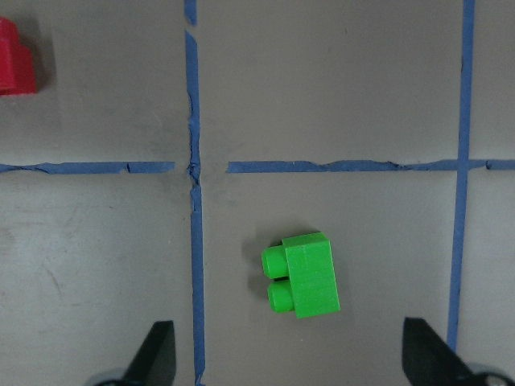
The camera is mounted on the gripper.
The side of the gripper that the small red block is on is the left.
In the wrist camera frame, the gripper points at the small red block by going up.
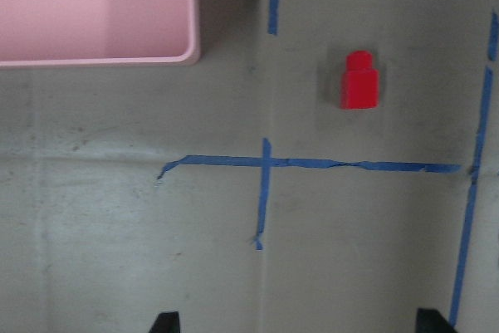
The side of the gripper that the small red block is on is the right.
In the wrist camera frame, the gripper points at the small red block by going up.
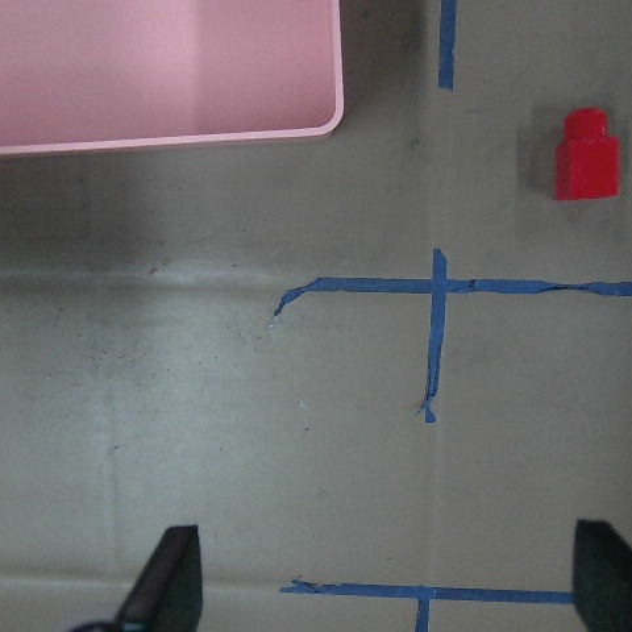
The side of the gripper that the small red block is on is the right.
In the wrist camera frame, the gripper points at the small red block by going up.
